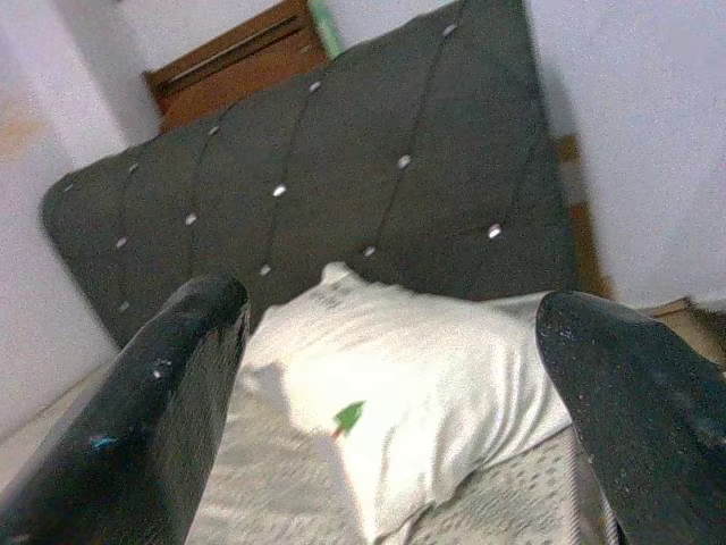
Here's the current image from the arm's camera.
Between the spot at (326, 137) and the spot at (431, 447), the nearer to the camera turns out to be the spot at (431, 447).
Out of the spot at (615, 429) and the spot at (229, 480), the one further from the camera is the spot at (229, 480).
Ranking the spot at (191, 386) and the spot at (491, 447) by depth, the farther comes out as the spot at (491, 447).
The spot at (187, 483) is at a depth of 2.9 in.
